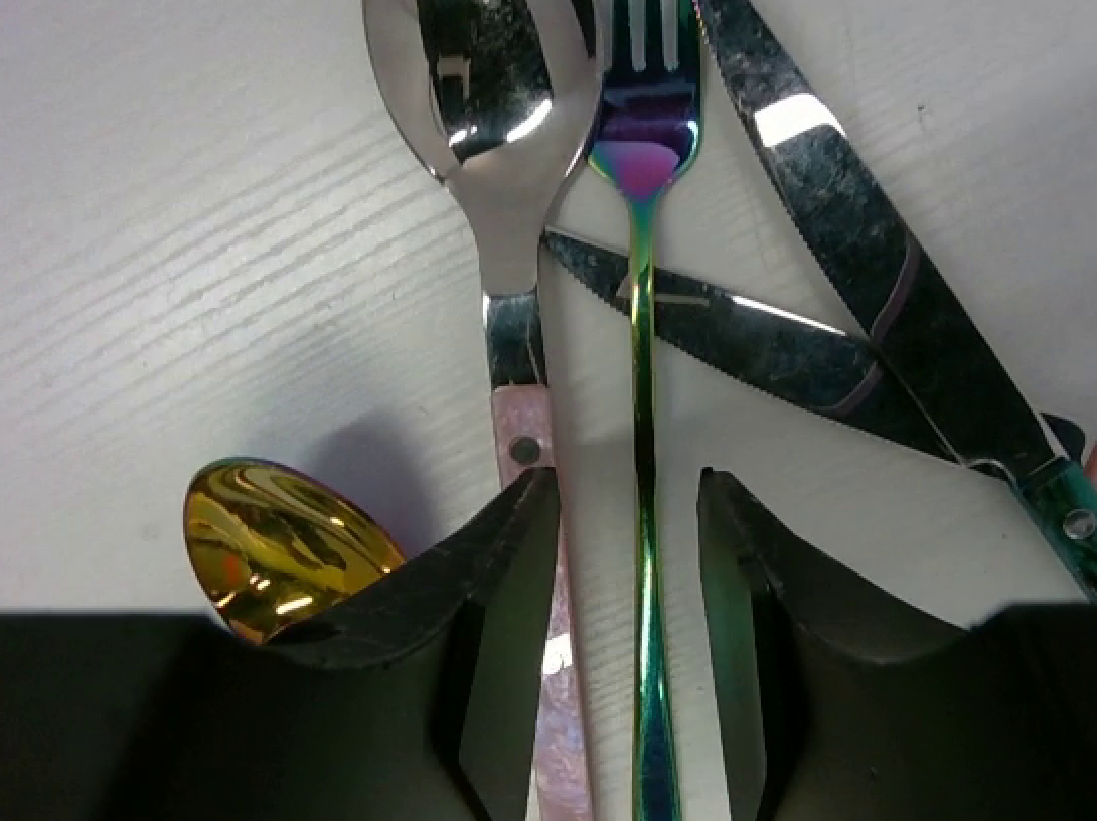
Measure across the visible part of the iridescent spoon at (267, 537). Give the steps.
Actual size ≈ 2.8 cm
Edges: (199, 578), (339, 495)
Apparent size = √((339 − 199)² + (578 − 495)²) = 163 px
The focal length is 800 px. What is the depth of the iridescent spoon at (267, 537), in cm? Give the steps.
Depth = focal length × actual size ÷ apparent size = 800 × 2.8 ÷ 163 = 13.7 cm
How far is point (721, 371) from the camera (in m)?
0.158
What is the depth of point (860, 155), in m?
0.152
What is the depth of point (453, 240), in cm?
15.8
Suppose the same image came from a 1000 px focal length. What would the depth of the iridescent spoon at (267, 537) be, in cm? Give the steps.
Depth = focal length × actual size ÷ apparent size = 1000 × 2.8 ÷ 163 = 17.2 cm
